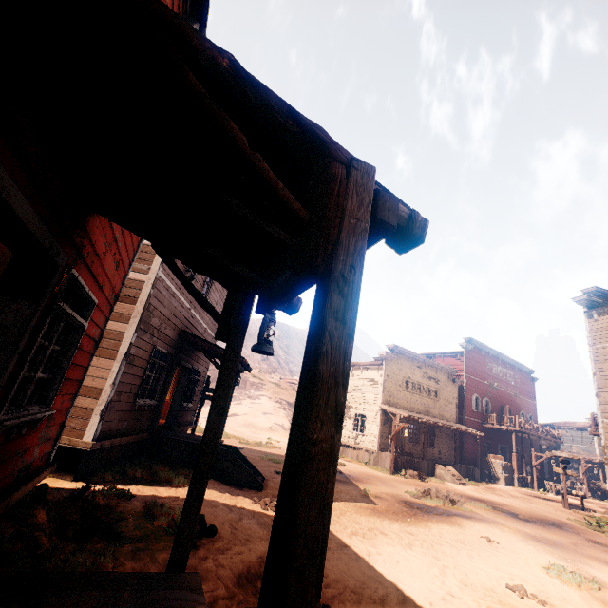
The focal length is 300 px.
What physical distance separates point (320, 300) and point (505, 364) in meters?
41.6

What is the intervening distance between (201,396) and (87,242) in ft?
43.1

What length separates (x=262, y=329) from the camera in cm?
293

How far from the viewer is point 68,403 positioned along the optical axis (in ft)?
15.3

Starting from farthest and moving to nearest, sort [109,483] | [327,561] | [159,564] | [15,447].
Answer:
[109,483] > [327,561] > [159,564] > [15,447]

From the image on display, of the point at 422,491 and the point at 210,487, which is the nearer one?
the point at 210,487

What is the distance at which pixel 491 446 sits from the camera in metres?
30.2

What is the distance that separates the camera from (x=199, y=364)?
1309cm

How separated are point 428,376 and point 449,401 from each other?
3.56m

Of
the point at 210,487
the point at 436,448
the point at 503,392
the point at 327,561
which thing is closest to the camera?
the point at 327,561

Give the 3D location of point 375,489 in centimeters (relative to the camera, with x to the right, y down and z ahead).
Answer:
(302, 782, 1280)

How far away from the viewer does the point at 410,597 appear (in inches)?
187

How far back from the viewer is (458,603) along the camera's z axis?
486 centimetres

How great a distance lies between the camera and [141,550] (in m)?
4.06

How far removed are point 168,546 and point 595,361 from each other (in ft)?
73.3

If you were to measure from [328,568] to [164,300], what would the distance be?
277 inches

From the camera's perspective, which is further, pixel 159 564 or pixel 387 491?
pixel 387 491

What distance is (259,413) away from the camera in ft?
122

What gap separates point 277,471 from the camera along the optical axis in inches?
486

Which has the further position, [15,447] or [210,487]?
[210,487]

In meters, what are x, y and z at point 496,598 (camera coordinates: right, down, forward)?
(3.34, 5.10, 5.27)

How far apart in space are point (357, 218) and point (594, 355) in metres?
22.8

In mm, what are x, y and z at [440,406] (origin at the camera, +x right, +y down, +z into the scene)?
(11912, 8923, 26562)
